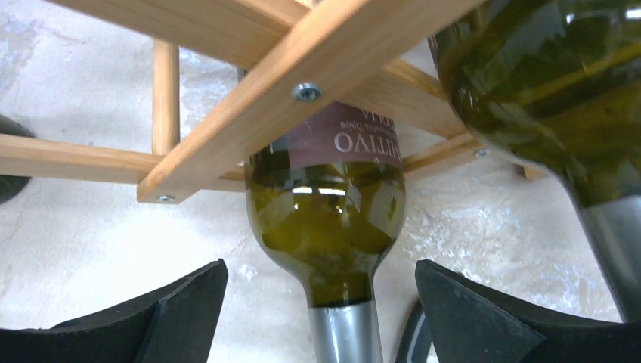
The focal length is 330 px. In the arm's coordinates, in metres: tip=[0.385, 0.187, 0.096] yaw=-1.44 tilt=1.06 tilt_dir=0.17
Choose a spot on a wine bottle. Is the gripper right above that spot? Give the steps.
Wine bottle: at (12, 183)
Where the gripper would land: (321, 266)
Gap right in the image ≈ -0.235 m
Gap up in the image ≈ 0.069 m
Image right, in the arm's axes = (cos(yaw), sin(yaw)) = (cos(-1.44), sin(-1.44)) = (0.130, -0.991)
Image up, in the arm's axes = (-sin(yaw), cos(yaw)) = (0.991, 0.130)
Move = gap right · image right + gap up · image up = -0.235 · (0.130, -0.991) + 0.069 · (0.991, 0.130) = (0.038, 0.242) m
Target = tip + move = (0.385, 0.187) + (0.038, 0.242) = (0.423, 0.429) m
Length of the move = √(0.038² + 0.242²) = 0.245 m
Lined up (within 0.02 m)? 0.245 ≥ 0.02, so no
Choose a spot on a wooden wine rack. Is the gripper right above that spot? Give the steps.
Wooden wine rack: at (335, 44)
Where the gripper would land: (321, 266)
Gap right in the image ≈ 0.011 m
Gap up in the image ≈ 0.042 m
Image right, in the arm's axes = (cos(yaw), sin(yaw)) = (cos(-1.44), sin(-1.44)) = (0.130, -0.991)
Image up, in the arm's axes = (-sin(yaw), cos(yaw)) = (0.991, 0.130)
Move = gap right · image right + gap up · image up = 0.011 · (0.130, -0.991) + 0.042 · (0.991, 0.130) = (0.043, -0.005) m
Target = tip + move = (0.385, 0.187) + (0.043, -0.005) = (0.428, 0.182) m
Length of the move = √(0.043² + (-0.005)²) = 0.043 m
Lined up (within 0.02 m)? 0.043 ≥ 0.02, so no
